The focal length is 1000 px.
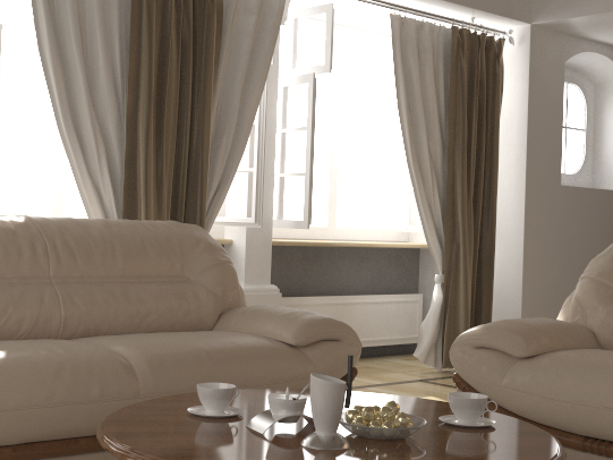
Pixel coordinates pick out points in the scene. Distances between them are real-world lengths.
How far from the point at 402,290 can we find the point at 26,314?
4094mm

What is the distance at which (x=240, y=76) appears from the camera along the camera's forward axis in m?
5.25

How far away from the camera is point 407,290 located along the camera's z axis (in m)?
7.31

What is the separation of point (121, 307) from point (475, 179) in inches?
133

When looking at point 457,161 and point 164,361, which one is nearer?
point 164,361

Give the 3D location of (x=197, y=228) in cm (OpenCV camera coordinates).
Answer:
(-48, -1, 438)

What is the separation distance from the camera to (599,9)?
6343mm

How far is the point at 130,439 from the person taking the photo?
7.65 ft

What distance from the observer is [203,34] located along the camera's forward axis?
503cm

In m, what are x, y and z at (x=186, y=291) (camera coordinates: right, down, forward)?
(-0.49, 0.25, 4.05)

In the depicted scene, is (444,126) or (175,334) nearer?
(175,334)

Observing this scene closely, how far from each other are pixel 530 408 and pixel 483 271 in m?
3.01

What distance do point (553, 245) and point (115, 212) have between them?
11.2ft

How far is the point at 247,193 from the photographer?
5798 millimetres

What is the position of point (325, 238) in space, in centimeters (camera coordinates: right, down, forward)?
(13, 6, 689)

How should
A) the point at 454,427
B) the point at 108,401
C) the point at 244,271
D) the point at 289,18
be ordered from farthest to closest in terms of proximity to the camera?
the point at 289,18, the point at 244,271, the point at 108,401, the point at 454,427

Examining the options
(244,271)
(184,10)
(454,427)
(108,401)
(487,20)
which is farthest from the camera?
(487,20)

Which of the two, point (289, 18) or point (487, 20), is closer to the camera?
point (289, 18)

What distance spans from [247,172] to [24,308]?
7.98 feet

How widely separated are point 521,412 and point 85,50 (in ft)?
8.44

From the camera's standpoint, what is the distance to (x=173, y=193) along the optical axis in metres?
4.98

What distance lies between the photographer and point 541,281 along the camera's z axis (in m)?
6.87

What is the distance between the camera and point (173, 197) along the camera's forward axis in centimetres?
498
